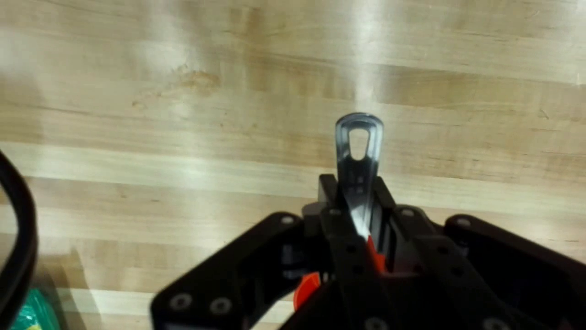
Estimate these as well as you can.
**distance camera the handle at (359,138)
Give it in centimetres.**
~25.5 centimetres

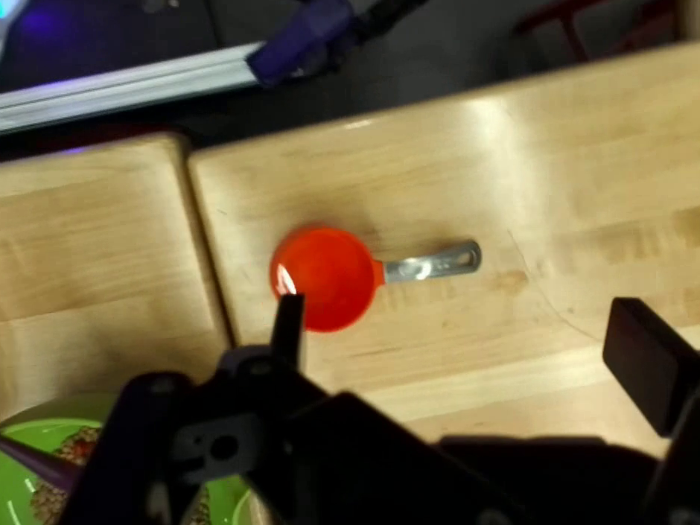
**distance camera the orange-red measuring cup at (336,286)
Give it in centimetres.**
~34.7 centimetres

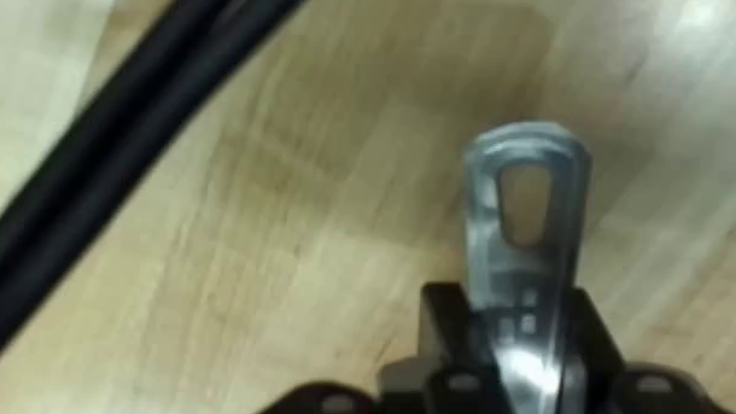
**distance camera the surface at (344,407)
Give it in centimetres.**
~11.6 centimetres

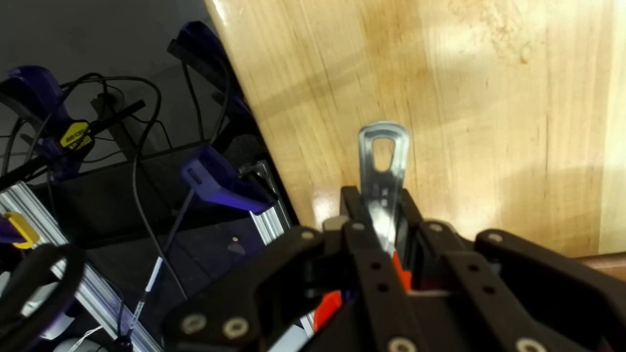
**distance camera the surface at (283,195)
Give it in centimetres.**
~34.3 centimetres

